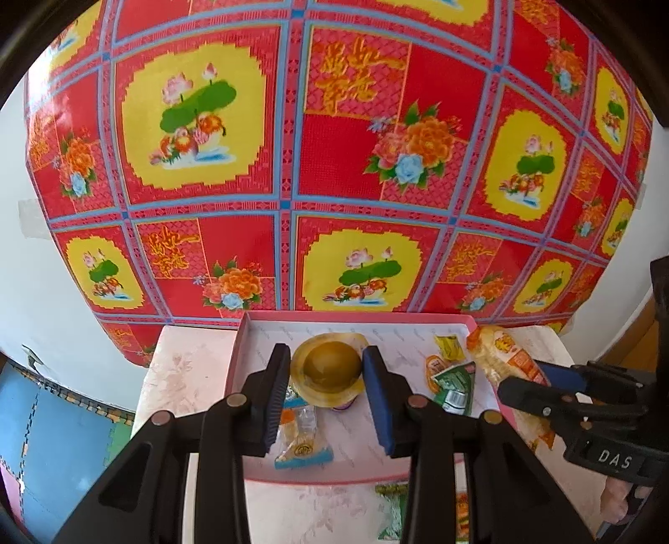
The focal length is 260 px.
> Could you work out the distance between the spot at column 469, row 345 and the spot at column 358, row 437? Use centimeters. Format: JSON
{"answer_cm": 13.2}
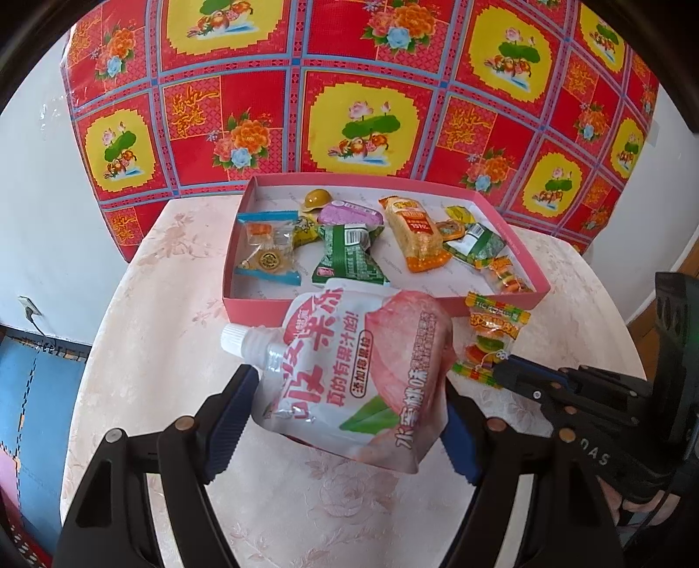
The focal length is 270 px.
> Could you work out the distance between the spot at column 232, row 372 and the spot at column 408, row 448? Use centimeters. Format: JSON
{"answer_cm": 12.0}
